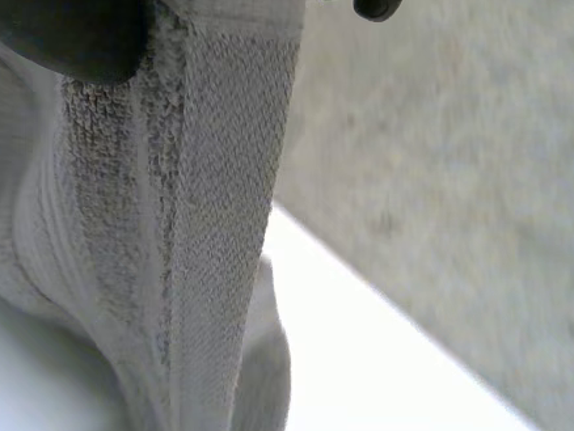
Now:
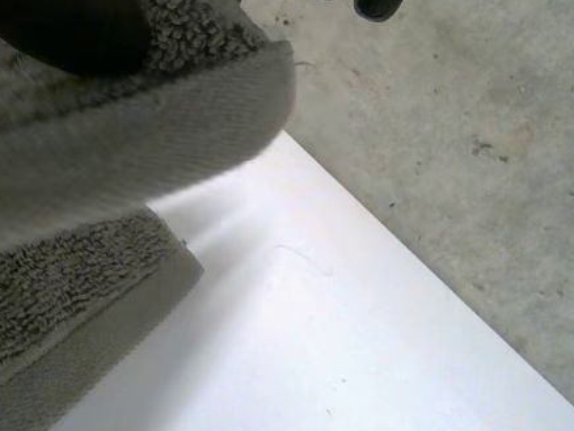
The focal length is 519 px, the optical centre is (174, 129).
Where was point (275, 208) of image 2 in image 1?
[405, 388]
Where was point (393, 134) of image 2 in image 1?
[495, 315]
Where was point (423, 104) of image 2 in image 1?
[517, 291]
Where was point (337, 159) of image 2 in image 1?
[448, 335]
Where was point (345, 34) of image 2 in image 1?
[441, 232]
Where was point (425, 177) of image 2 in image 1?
[530, 354]
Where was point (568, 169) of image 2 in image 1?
out of view
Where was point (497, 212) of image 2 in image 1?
out of view
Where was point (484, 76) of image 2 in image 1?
[565, 269]
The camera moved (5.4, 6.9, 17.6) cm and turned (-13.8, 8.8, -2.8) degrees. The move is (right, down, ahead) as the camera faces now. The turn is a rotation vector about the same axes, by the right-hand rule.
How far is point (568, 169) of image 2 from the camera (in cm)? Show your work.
Same point in image 1: out of view, so can't triangulate
Depth by eye ≈ 40.2 cm
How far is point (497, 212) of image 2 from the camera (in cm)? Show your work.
Same point in image 1: out of view, so can't triangulate
Depth by eye ≈ 42.7 cm
